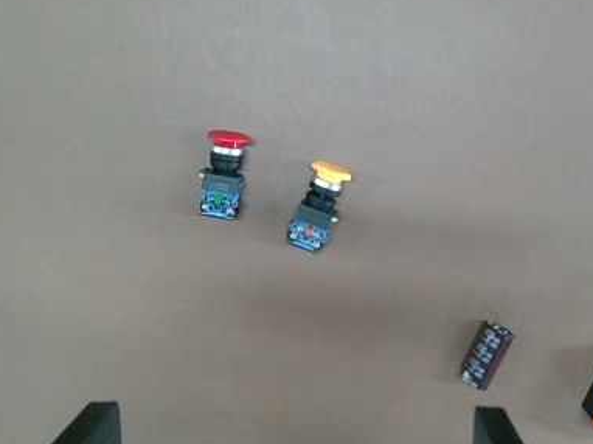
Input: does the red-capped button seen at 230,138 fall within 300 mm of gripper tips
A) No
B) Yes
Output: A
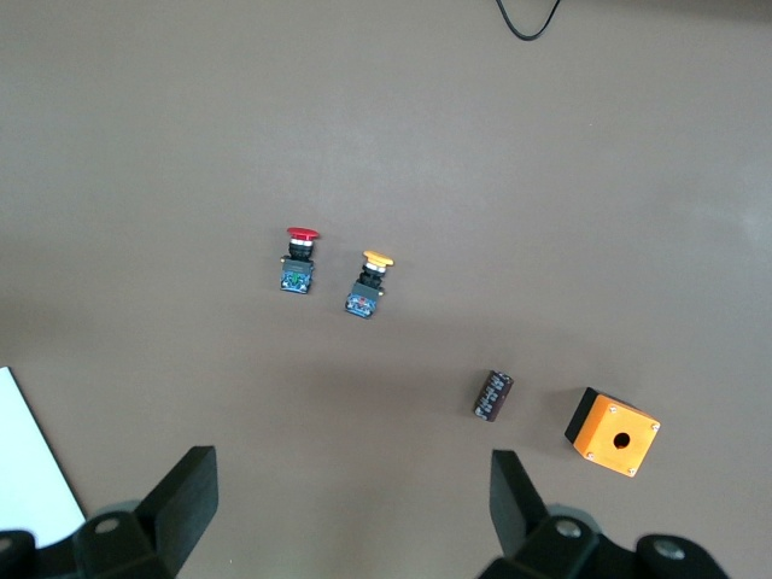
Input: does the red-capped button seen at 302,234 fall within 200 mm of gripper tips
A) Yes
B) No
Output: B
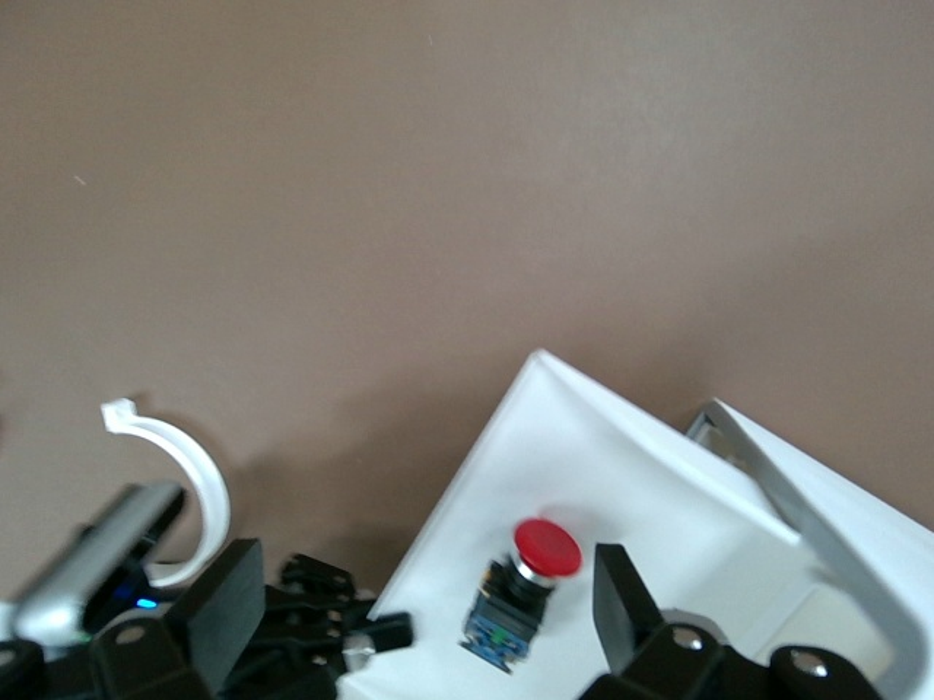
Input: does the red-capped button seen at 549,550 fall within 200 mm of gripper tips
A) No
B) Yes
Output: B
